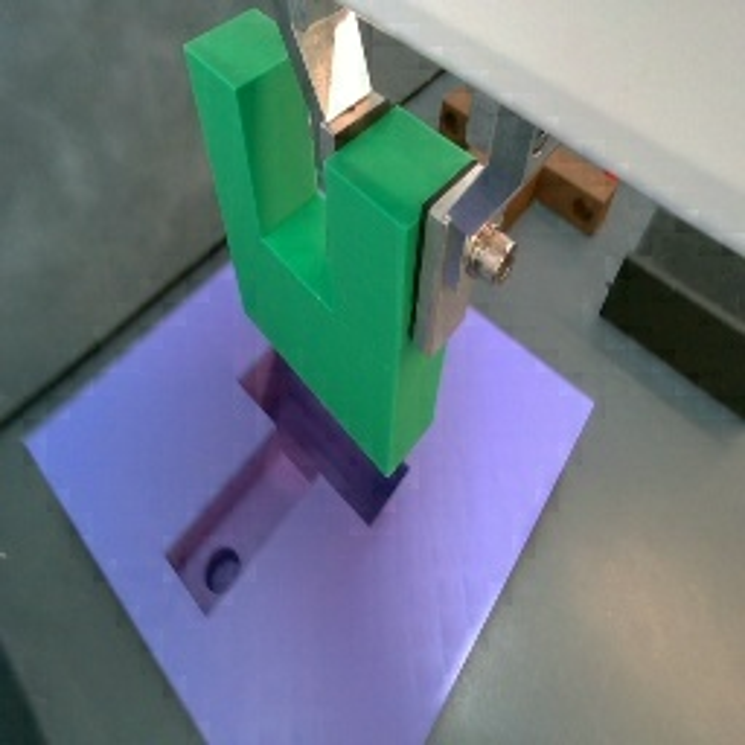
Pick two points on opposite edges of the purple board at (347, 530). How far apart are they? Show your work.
Actual size ~ 23.9 cm
Edge pixels: (82, 393), (491, 605)
Size in pixels = sqrt((491 - 82)**2 + (605 - 393)**2) = 461 px
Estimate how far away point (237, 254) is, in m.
0.208
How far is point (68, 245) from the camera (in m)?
0.326
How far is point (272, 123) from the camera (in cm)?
16.1
